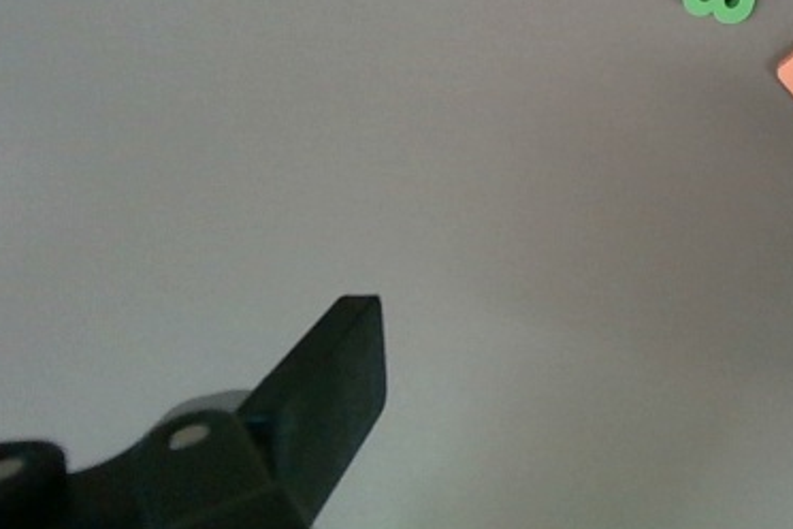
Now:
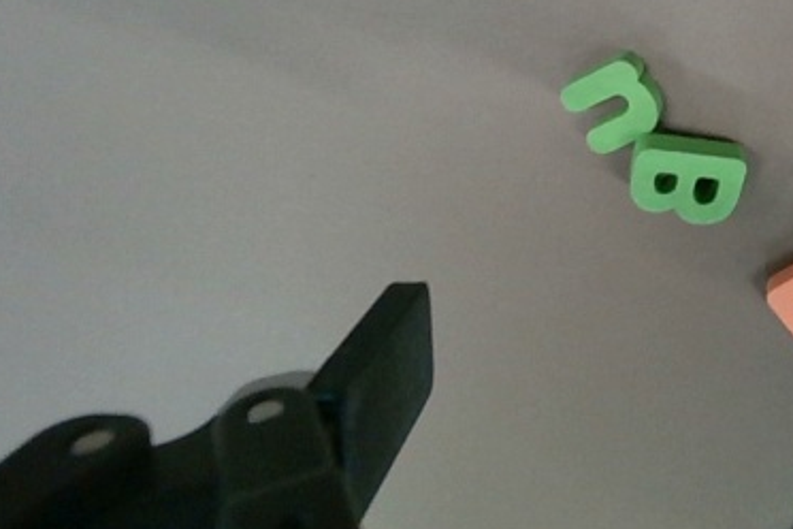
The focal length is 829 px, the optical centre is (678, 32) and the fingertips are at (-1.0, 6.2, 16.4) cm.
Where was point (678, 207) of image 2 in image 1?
[715, 11]
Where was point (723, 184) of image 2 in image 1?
out of view
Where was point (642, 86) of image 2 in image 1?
out of view
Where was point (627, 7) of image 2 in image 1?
out of view
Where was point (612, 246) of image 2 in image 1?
[671, 47]
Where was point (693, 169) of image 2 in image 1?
out of view
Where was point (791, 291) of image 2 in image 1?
out of view
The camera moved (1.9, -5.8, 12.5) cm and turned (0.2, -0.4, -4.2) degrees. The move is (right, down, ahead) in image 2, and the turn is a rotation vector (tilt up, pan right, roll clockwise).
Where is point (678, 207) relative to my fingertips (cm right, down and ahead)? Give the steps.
Match in image 1: (715, 11)
Lens distortion: small
Without the rotation = (715, 11) rotated by (-0.2, 0.4, 4.2) degrees = (722, 17)
Parallax in y = 17 - 207 = -190 px
Pixels from centre = 17 - 32 = -15 px
Depth = (focal length × move down - pixels from centre × move ahead) / parallax = (829 × (-5.8) - (-15) × 12.5) / (-190) = (-4808.2 - (-187.5)) / (-190) = -4620.7 / (-190) = 24.3 cm
Right of the camera = (x - centre x) × depth / focal length = (678 - 678) × 24.3 / 829 = 0.0 cm
Down from the camera = (y - centre y) × depth / focal length = (207 - 32) × 24.3 / 829 = 5.1 cm
From the fingertips = (right, down, depth) - fingertips = (0.0, 5.1, 24.3) - (-1.0, 6.2, 16.4) = (1.0, -1.1, 7.9) cm
Between the fingers? no
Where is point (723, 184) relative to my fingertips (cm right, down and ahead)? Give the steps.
Match in image 1: out of view, so can't triangulate
Depth by eye ≈ 23.4 cm
Right of the camera = (x - centre x) × depth / focal length = (723 - 678) × 23.4 / 829 = 1.3 cm
Down from the camera = (y - centre y) × depth / focal length = (184 - 32) × 23.4 / 829 = 4.3 cm
From the fingertips = (right, down, depth) - fingertips = (1.3, 4.3, 23.4) - (-1.0, 6.2, 16.4) = (2.3, -1.9, 7.0) cm
Between the fingers? no
